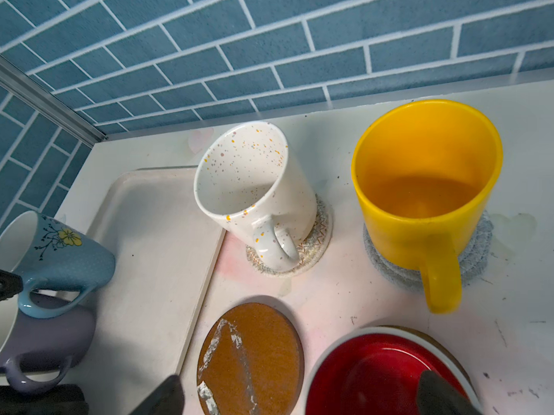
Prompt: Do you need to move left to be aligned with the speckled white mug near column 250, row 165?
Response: yes

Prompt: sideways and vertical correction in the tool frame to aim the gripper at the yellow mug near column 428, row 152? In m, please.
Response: The gripper should go 0.098 m to the right and 0.053 m up.

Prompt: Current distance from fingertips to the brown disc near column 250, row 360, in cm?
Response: Something like 16.6 cm.

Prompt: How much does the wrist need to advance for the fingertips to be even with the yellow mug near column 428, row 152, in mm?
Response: Roughly 134 mm.

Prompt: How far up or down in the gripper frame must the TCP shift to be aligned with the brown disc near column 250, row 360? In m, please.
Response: For the arm to point straight at the brown disc near column 250, row 360, its up/down shift in the tool frame is 0.119 m down.

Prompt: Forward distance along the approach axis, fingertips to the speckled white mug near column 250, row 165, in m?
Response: Looks like 0.205 m.

